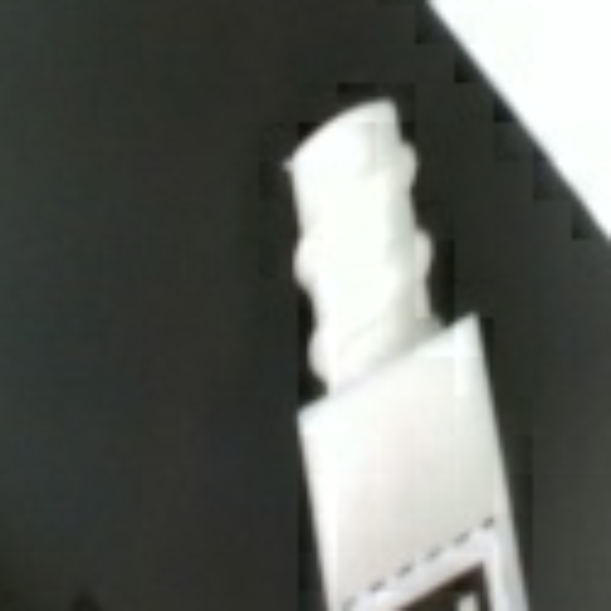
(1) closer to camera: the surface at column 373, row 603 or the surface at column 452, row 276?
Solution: The surface at column 373, row 603
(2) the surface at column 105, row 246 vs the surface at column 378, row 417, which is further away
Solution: The surface at column 105, row 246
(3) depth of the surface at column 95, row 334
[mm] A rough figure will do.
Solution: Approximately 156 mm
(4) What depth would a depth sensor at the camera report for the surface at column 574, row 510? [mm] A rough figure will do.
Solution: Approximately 150 mm
